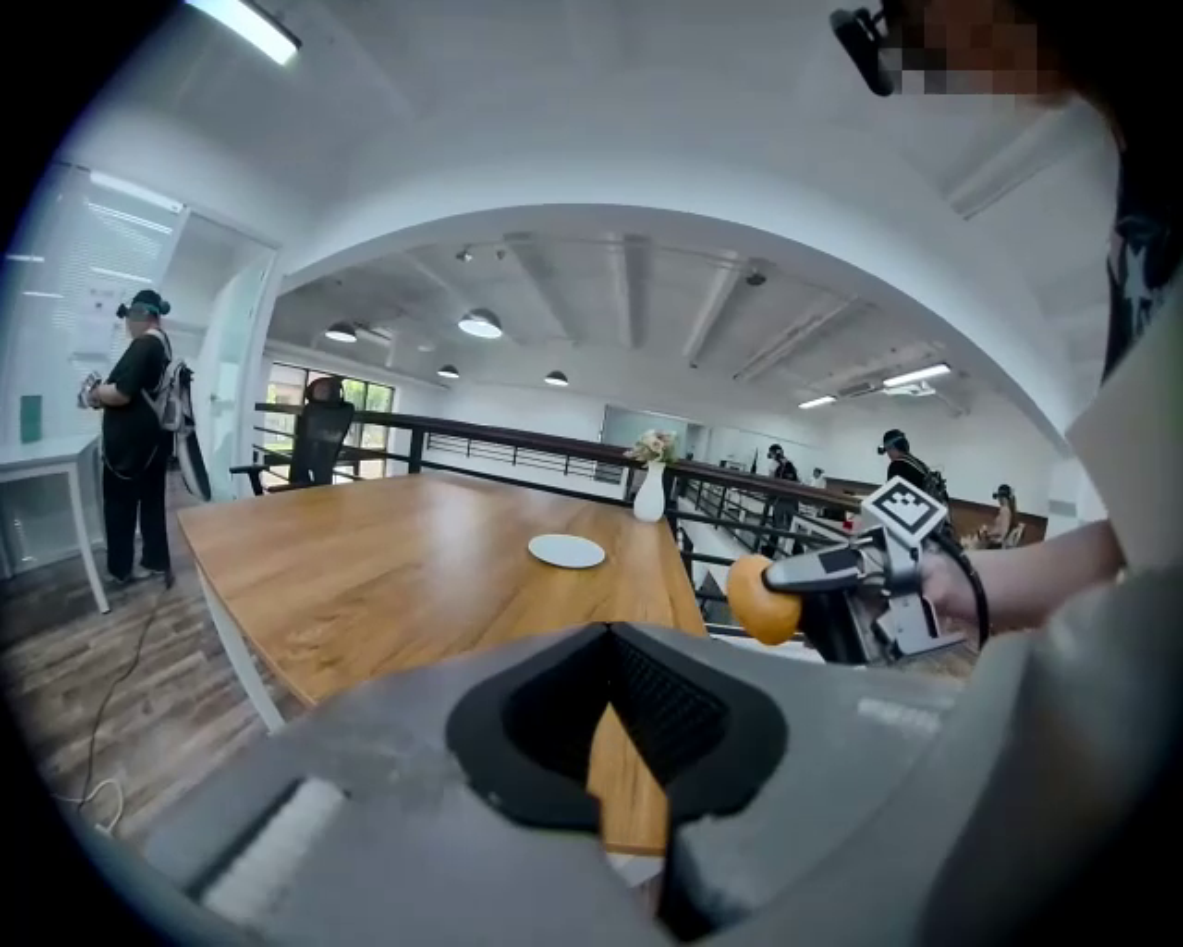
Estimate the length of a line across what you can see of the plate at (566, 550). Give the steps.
Physical span ~ 15.5 cm
Edges: (527, 547), (604, 556)
Span in the image = sqrt((604 - 527)**2 + (556 - 547)**2) = 78 px
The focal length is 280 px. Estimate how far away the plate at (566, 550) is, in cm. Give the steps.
Depth = focal length * physical span / span in the image = 280 * 15.5 / 78 = 55.6 cm
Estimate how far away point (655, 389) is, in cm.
538.7
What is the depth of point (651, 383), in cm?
538.9
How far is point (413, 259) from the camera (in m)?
2.766
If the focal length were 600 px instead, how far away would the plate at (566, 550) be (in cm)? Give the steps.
Depth = focal length * physical span / span in the image = 600 * 15.5 / 78 = 119.2 cm
